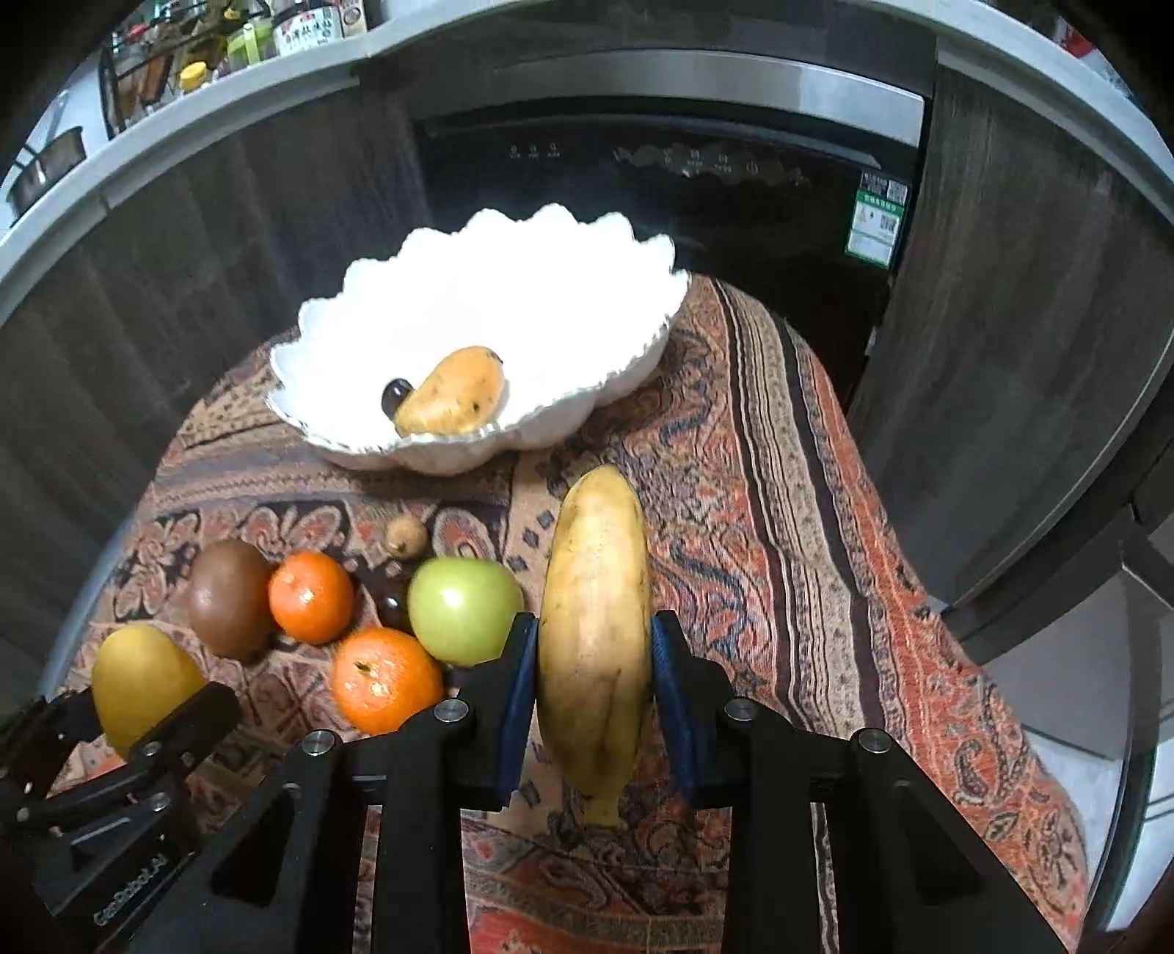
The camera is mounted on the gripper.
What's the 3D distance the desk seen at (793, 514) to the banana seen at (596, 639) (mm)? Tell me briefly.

Just about 158 mm.

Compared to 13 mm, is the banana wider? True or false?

True

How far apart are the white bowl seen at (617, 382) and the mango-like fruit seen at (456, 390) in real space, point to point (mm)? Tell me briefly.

Estimated: 91 mm.

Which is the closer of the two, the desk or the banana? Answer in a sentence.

The banana sits closer.

